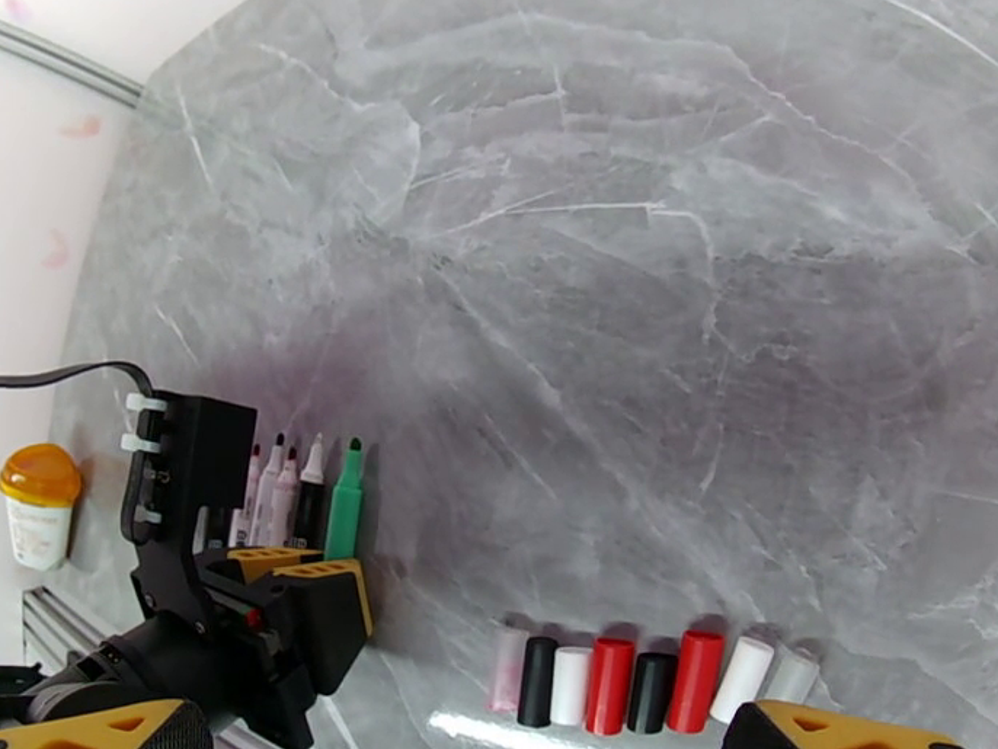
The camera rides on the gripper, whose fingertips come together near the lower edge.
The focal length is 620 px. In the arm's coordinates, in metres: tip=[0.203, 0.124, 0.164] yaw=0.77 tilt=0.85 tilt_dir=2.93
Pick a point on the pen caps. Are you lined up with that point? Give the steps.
Pen caps: at (637, 679)
Spot straight below the gripper: (685, 637)
Gap right in the picture ≈ -0.018 m
Gap up in the picture ≈ -0.017 m
Picture right, in the arm's axes = (cos(yaw), sin(yaw)) = (cos(0.77), sin(0.77)) = (0.718, 0.696)
Picture up, in the arm's axes = (-sin(yaw), cos(yaw)) = (-0.696, 0.718)
Move = gap right × picture right + gap up × picture up = -0.018 × (0.718, 0.696) + (-0.017) × (-0.696, 0.718) = (-0.001, -0.025) m
Goal = tip + move = (0.203, 0.124) + (-0.001, -0.025) = (0.202, 0.099) m
Length of the move = √((-0.001)² + (-0.025)²) = 0.025 m
Lined up (within 0.02 m)? 0.025 ≥ 0.02, so no
